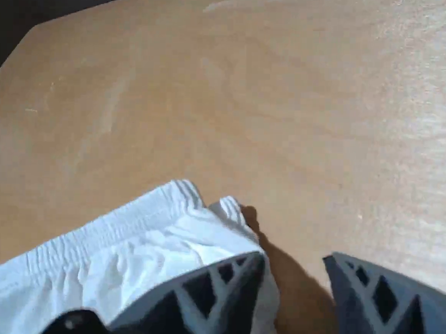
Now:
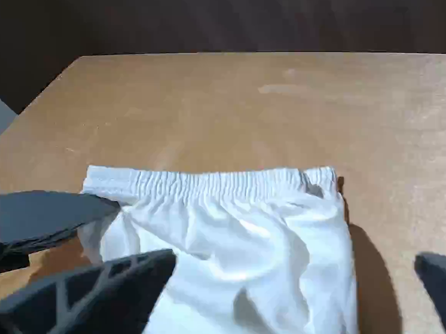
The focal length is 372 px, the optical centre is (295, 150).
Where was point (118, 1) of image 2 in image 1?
out of view
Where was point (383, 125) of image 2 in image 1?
[325, 14]
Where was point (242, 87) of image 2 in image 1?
[187, 12]
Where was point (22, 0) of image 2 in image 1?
out of view
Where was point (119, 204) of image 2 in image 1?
moved
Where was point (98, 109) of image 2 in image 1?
[51, 68]
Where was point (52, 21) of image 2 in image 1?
[8, 10]
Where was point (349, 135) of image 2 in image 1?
[293, 29]
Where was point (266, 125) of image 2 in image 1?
[211, 40]
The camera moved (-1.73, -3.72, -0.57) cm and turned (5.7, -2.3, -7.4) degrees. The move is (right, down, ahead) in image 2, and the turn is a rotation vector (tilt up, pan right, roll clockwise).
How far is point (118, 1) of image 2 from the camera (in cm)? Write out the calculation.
Match in image 1: out of view, so can't triangulate
Depth ≈ 146.2 cm
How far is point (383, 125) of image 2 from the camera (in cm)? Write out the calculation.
Match in image 1: (325, 14)
Lens distortion: small
Without the rotation = (325, 14) rotated by (-5.7, 2.3, 7.4) degrees = (353, 60)
Shift in y = 60 − 125 = -65 px
Pixels from centre = 60 − 150 = -90 px
Depth = (focal length × move down − pixels from centre × move ahead) ÷ shift = (372 × (-3.72) − (-90) × (-0.57)) ÷ (-65) = (-1383.84 − 51.3) ÷ (-65) = -1435.14 ÷ (-65) = 22.1 cm
